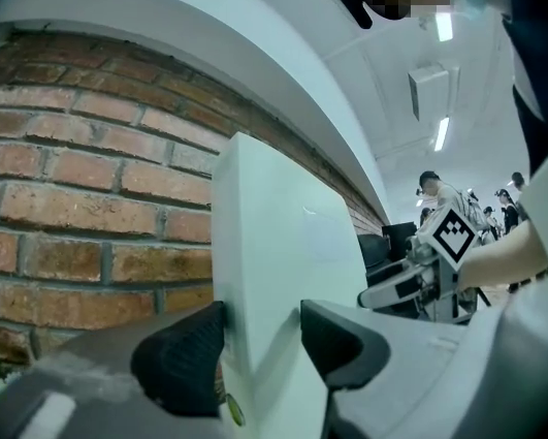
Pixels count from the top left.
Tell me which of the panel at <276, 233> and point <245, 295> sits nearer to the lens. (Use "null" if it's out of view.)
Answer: point <245, 295>
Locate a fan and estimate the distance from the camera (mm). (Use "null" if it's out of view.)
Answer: null
